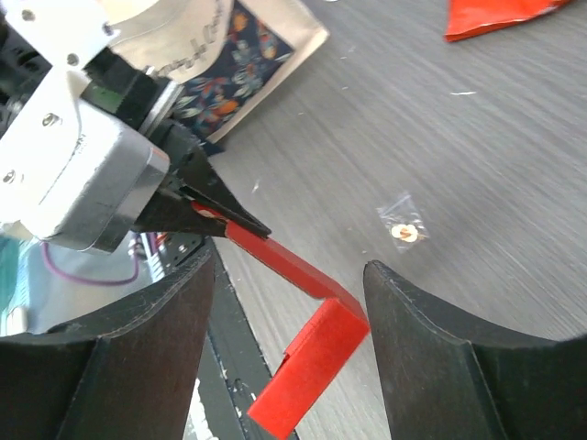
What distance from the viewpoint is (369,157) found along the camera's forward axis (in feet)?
1.458

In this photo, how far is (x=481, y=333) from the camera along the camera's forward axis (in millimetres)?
70

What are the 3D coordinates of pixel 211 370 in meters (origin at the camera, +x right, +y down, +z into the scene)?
(-0.107, 0.193, 0.457)

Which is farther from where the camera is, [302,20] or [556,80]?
[302,20]

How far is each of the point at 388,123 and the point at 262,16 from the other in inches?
8.99

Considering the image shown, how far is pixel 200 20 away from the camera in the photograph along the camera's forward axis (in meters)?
0.398

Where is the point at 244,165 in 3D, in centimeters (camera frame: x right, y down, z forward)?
(-7.8, -8.3, 55.2)

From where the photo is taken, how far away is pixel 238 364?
44.2 centimetres

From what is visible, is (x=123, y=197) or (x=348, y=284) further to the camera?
(x=348, y=284)

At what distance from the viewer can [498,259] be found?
1.102 ft

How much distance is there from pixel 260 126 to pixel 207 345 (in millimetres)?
329

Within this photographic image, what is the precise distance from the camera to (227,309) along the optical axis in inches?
18.85

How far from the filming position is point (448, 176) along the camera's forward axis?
38.6cm

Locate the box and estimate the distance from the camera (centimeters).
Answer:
[316,353], 19.2 centimeters

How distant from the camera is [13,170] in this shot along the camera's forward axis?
0.104m

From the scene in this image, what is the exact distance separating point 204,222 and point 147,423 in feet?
0.437

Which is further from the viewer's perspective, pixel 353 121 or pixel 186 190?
pixel 353 121

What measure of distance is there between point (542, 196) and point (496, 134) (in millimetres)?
82
